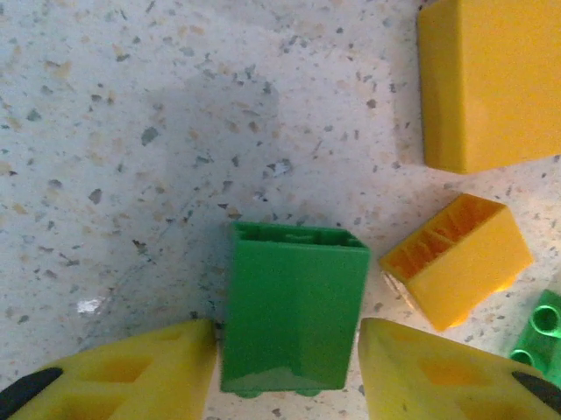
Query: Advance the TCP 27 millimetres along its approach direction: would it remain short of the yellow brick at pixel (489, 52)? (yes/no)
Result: no
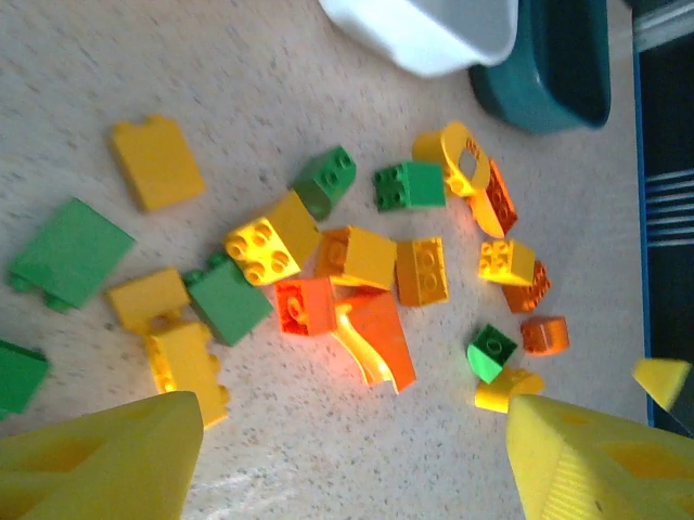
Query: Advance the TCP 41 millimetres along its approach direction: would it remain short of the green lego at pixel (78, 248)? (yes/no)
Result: yes
